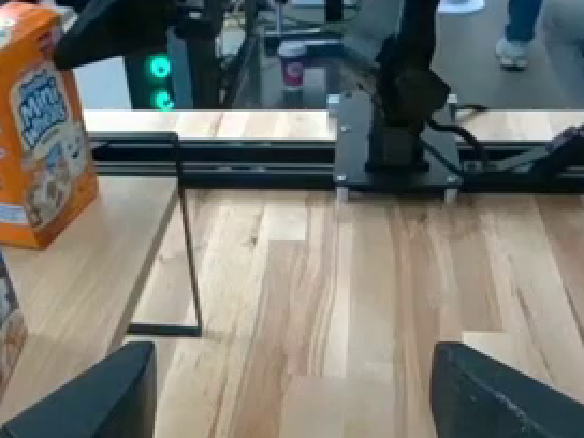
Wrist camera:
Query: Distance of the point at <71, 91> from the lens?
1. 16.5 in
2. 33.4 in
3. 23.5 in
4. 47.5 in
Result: 1.
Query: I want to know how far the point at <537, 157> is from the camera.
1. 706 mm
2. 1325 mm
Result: 1.
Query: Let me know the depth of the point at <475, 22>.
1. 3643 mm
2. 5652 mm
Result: 1.
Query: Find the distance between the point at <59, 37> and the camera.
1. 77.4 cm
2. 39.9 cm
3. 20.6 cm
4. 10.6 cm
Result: 2.
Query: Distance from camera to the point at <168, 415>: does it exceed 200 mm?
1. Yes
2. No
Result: 1.
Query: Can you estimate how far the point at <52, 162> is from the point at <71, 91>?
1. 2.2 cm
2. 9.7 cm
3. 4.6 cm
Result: 3.
